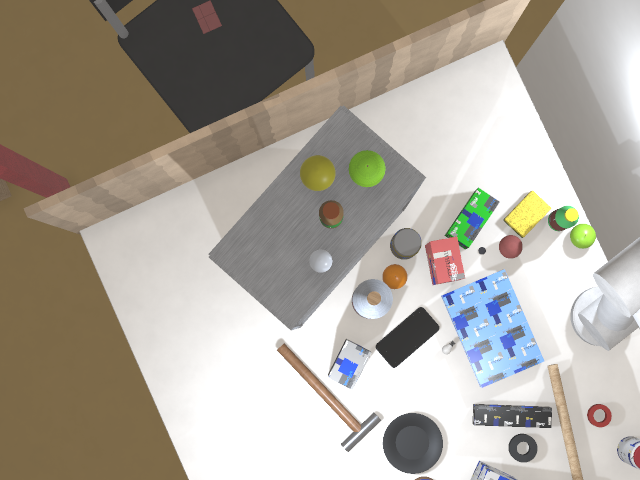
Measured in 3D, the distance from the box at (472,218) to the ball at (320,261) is 70 cm.
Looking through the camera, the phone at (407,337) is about 271 cm away.
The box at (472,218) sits 266 cm from the camera.
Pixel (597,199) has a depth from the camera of 323 cm.
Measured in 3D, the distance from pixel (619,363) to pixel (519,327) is 26 cm.
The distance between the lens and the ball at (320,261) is 207 cm.
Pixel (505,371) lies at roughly 268 cm from the camera.
